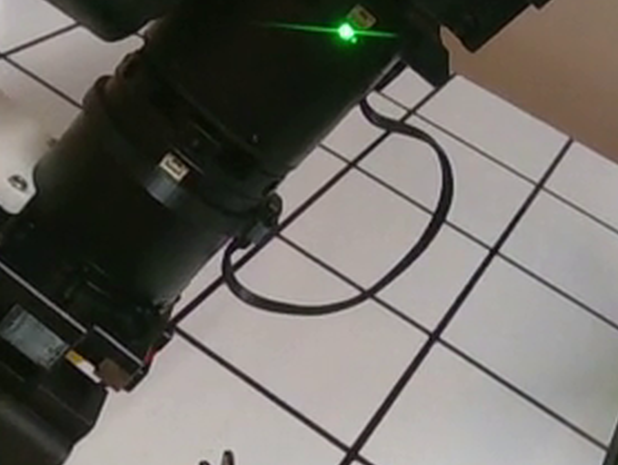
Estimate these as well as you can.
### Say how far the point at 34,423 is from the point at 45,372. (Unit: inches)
0.6 in

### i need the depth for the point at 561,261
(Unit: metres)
0.559 m

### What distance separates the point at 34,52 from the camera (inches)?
20.9 in

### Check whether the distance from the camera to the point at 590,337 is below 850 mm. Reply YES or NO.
YES

